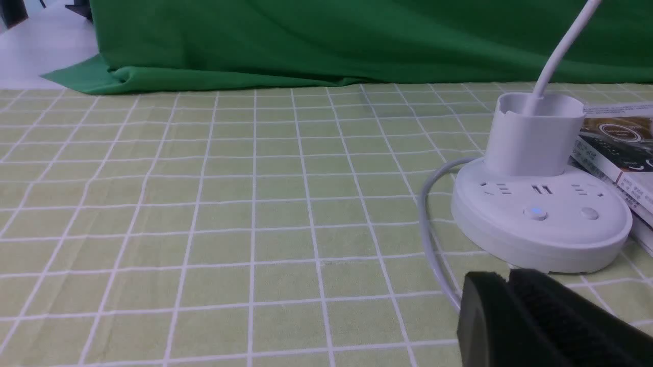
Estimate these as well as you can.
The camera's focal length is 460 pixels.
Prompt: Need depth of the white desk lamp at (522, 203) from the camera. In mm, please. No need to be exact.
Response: 357

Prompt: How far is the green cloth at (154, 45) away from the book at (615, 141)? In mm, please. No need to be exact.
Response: 554

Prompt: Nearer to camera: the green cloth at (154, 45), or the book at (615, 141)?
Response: book

